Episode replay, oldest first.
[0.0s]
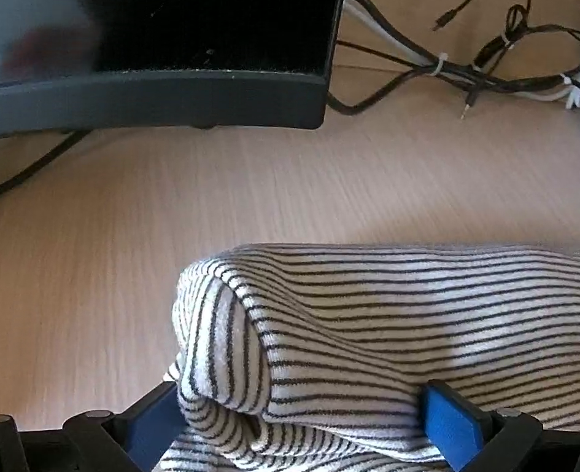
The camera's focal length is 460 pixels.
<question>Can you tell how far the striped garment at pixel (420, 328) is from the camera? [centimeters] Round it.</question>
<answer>Maybe 14 centimetres.</answer>
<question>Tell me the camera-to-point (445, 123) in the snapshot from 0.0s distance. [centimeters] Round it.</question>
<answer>I'd say 34 centimetres.</answer>
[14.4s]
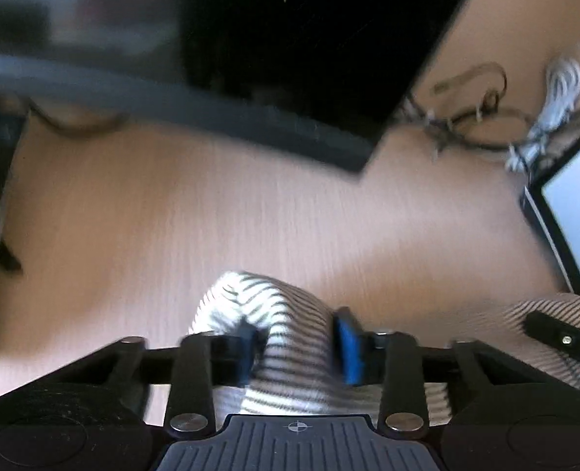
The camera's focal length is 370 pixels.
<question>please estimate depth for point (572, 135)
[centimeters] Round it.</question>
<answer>Estimated at 37 centimetres.</answer>
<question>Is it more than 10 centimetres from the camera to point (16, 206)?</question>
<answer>yes</answer>
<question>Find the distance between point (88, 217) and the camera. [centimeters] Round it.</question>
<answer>19 centimetres or so.</answer>
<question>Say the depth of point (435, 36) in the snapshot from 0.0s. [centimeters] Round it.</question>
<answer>The camera is 35 centimetres from point (435, 36) in the snapshot from 0.0s.</answer>
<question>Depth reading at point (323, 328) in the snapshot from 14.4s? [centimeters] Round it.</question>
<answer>I'd estimate 14 centimetres.</answer>
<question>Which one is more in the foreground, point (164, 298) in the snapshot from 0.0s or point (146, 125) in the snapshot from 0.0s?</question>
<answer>point (146, 125) in the snapshot from 0.0s</answer>
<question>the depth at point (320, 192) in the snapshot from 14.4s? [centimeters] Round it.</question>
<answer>It's about 28 centimetres away.</answer>
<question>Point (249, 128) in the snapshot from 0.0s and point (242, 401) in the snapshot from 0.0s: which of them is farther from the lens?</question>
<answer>Looks like point (249, 128) in the snapshot from 0.0s.</answer>
